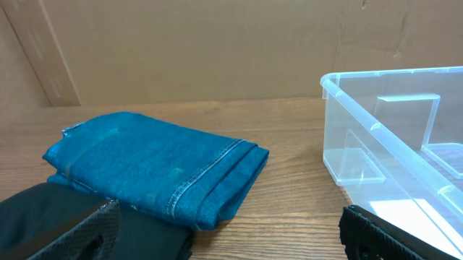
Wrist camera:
**Are the robot's fingers to the right of the black cloth at pixel (48, 204)? Reply YES or NO.**
YES

**Which way across the photo must the blue denim cloth at pixel (179, 170) be dragged so that it reaches the black cloth at pixel (48, 204)? Answer right or left.**
left

